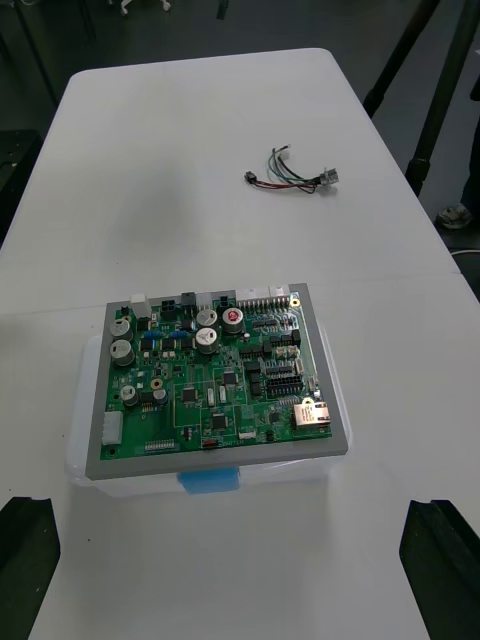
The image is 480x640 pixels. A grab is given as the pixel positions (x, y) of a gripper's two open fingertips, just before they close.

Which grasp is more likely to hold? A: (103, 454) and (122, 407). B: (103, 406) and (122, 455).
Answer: B

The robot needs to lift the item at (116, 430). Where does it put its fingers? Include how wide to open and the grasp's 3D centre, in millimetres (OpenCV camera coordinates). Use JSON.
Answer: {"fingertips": [[101, 412], [125, 449]], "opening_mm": 37, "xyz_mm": [-92, 83, 299]}

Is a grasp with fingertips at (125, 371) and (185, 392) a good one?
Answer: No

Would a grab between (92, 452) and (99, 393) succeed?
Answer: No

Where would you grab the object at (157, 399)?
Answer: [[114, 388], [176, 411]]

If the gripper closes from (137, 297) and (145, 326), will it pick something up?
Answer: Yes

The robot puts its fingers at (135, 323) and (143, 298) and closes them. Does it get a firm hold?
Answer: Yes

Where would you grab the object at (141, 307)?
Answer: [[136, 292], [149, 332]]

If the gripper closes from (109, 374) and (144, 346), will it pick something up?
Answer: Yes

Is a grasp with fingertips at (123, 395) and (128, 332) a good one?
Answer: No

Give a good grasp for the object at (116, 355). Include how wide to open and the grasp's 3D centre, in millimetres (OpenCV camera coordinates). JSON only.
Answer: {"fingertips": [[107, 358], [142, 354]], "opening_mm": 30, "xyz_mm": [-93, 30, 334]}

